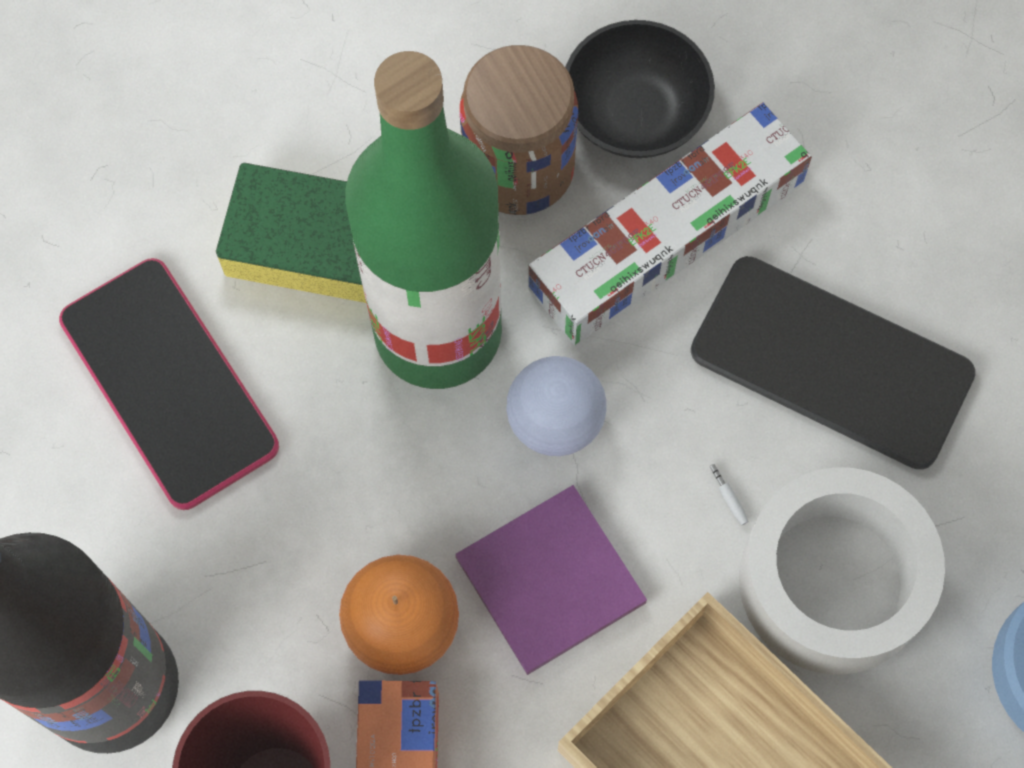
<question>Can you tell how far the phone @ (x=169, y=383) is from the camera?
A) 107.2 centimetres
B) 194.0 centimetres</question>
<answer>A) 107.2 centimetres</answer>
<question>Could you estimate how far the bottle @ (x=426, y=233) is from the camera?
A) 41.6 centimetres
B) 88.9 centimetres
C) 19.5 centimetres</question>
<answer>B) 88.9 centimetres</answer>
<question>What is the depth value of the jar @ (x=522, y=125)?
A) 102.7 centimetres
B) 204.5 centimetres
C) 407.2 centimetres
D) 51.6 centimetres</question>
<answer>A) 102.7 centimetres</answer>
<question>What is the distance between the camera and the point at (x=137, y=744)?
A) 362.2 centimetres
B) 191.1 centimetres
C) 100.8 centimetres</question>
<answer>C) 100.8 centimetres</answer>
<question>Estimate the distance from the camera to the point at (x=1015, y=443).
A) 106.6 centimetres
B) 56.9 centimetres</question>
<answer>A) 106.6 centimetres</answer>
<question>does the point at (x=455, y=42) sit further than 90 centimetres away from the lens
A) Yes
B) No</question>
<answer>A) Yes</answer>
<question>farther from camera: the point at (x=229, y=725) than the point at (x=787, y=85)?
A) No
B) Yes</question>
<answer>A) No</answer>
